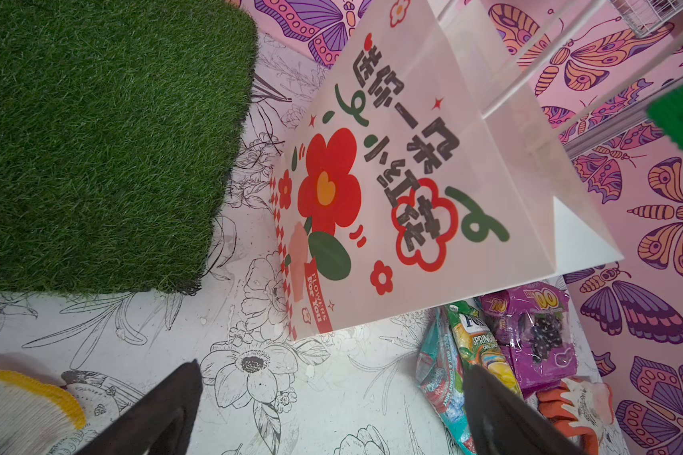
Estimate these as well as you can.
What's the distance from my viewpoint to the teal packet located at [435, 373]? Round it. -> Approximately 35 cm
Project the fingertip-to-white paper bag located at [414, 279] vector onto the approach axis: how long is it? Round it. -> Approximately 7 cm
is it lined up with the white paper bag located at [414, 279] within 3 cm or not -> No
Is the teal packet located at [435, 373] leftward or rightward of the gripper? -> Right
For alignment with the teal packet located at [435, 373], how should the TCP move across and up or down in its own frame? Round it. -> Right: 13 cm and down: 23 cm
